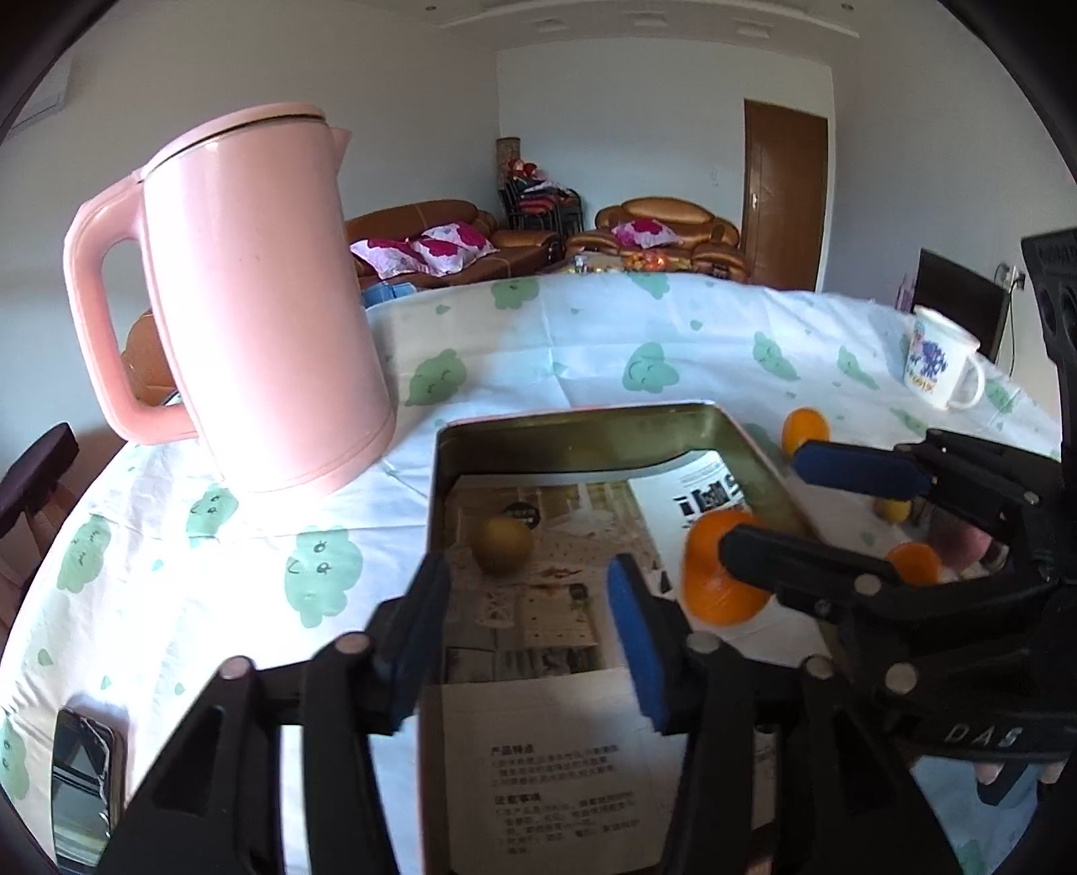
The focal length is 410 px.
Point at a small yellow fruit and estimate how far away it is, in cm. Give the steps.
Position in the image: (503, 545)
Edges: (486, 573), (518, 520)
Apparent size = sqrt((518 - 486)^2 + (573 - 520)^2) = 62 px
True size ≈ 2.8 cm
Distance from the camera = focal length * true size / apparent size = 410 * 2.8 / 62 = 18.5 cm
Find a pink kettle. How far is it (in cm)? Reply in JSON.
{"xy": [233, 214], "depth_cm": 13.3}
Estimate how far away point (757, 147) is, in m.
2.633
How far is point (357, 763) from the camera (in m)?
0.046
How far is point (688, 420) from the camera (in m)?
0.208
